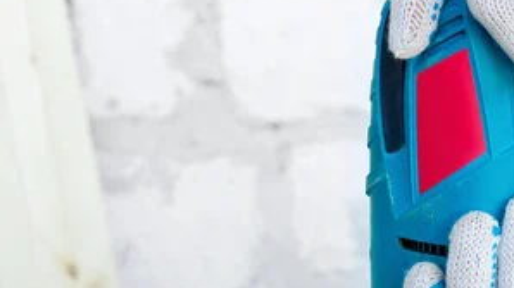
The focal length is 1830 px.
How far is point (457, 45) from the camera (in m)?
0.969
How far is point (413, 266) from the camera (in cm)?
99.9
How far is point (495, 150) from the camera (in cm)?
97.2
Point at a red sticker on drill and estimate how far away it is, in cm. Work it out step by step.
Location: (447, 119)
Endpoints: (438, 183), (457, 52)
Size in pixels = √((457 - 438)² + (183 - 52)²) = 132 px
True size ≈ 7.1 cm
Depth = focal length × true size / size in pixels = 1830 × 7.1 / 132 = 98.4 cm
